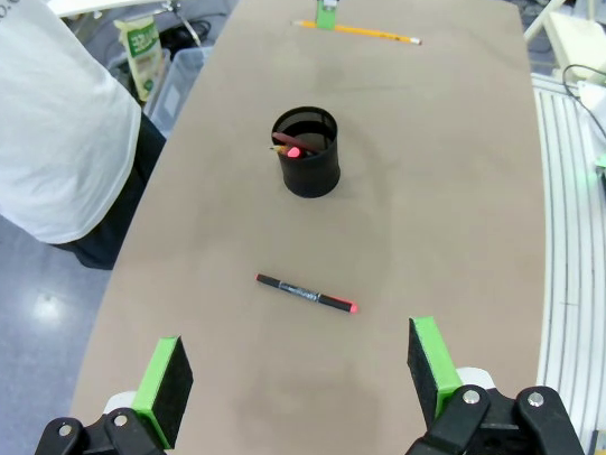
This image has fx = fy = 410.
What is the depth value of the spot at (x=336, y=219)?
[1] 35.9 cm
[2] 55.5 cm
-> [2] 55.5 cm
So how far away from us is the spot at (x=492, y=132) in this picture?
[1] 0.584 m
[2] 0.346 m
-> [1] 0.584 m
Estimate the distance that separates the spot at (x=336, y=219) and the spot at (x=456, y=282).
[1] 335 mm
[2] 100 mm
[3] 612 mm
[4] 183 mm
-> [4] 183 mm
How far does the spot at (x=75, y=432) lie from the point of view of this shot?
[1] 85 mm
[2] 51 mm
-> [1] 85 mm
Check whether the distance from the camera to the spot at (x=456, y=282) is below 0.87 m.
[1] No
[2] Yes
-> [2] Yes
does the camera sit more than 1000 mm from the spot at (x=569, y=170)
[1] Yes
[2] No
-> [2] No
